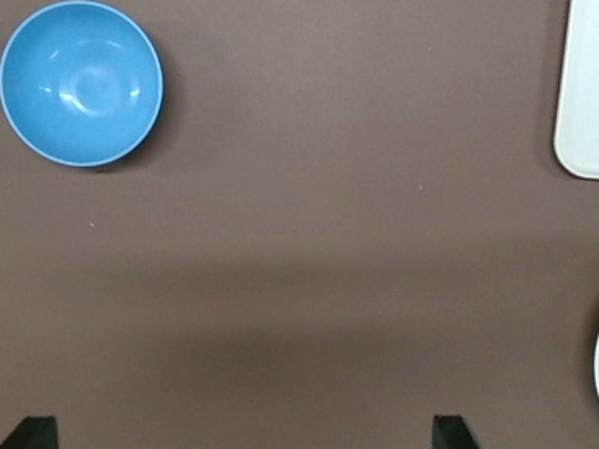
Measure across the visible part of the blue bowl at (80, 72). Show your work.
Actual span ~ 13.8 cm
Edge pixels: (80, 0), (80, 165)
Span in pixels = 165 - 0 = 165 px
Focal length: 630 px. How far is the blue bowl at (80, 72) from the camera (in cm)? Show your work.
Distance from the camera = focal length * actual span / span in pixels = 630 * 13.8 / 165 = 52.7 cm
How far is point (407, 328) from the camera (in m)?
0.591
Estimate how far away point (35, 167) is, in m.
0.581
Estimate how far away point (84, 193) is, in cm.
58.2
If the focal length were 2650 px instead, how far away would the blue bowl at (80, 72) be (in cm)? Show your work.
Distance from the camera = focal length * actual span / span in pixels = 2650 * 13.8 / 165 = 221.6 cm
